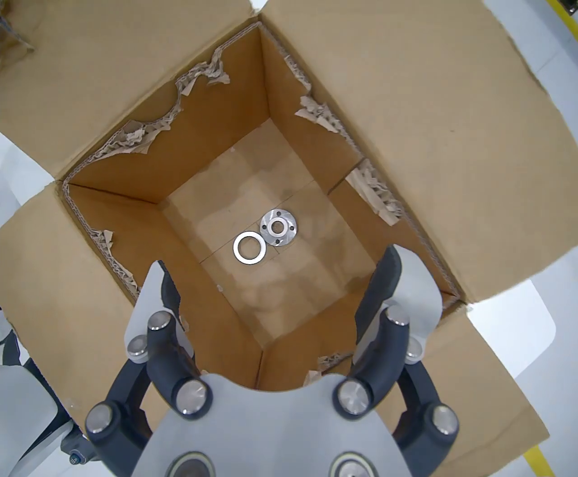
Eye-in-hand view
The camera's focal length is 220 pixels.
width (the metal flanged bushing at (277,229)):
5.6 cm
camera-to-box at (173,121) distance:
21.7 cm
